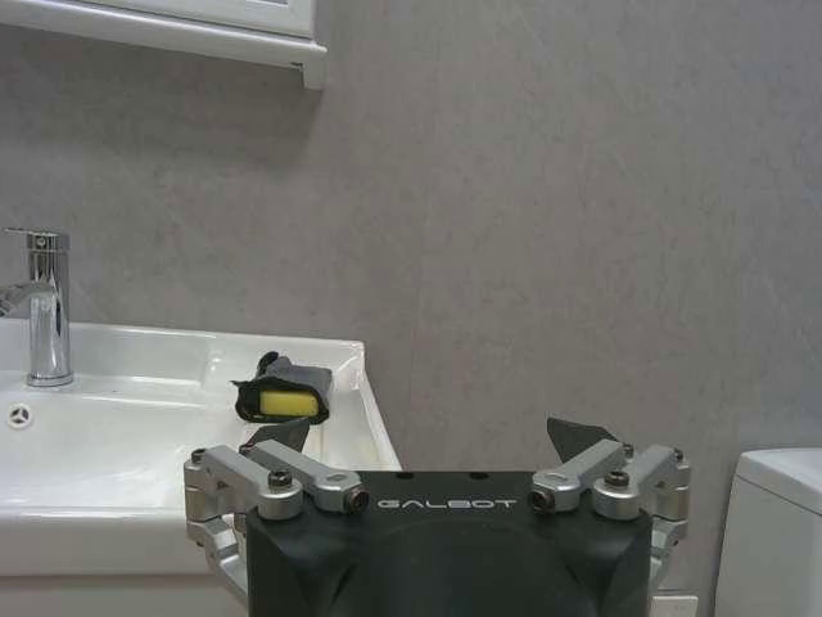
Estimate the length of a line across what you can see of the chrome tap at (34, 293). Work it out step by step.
Actual size ≈ 19.3 cm
Endpoints: (33, 231), (37, 386)
Apparent size = √((37 - 33)² + (386 - 231)²) = 155 px
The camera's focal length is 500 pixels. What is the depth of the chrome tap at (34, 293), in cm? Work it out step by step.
Depth = focal length · actual size / apparent size = 500 · 19.3 / 155 = 62.3 cm
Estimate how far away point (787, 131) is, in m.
0.844
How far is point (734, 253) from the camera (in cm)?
84.8
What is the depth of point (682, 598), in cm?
85.6
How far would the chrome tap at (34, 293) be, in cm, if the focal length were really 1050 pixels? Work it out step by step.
Depth = focal length · actual size / apparent size = 1050 · 19.3 / 155 = 130.7 cm
